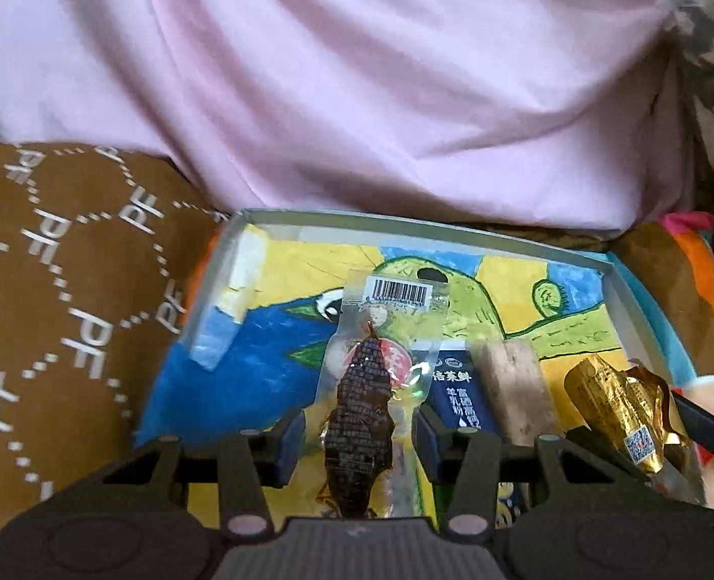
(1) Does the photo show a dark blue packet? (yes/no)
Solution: Yes.
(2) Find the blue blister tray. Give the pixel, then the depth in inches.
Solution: There isn't a blue blister tray in this view.
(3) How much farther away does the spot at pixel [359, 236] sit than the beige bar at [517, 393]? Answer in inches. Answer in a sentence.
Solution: The spot at pixel [359, 236] is 4.3 inches farther back.
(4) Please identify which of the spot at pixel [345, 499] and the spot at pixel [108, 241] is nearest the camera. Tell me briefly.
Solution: Going with the spot at pixel [345, 499].
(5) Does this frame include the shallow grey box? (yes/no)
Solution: Yes.
